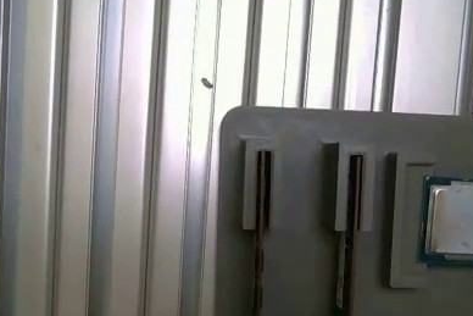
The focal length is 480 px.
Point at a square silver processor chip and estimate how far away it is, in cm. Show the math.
Location: (463, 211)
Endpoints: (459, 258), (466, 182)
Span in pixels = sqrt((466 - 459)**2 + (258 - 182)**2) = 76 px
Physical span ~ 3.2 cm
Distance = focal length * physical span / span in pixels = 480 * 3.2 / 76 = 20.2 cm
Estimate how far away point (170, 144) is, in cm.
20.8
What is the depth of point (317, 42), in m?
0.210
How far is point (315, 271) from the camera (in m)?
0.211
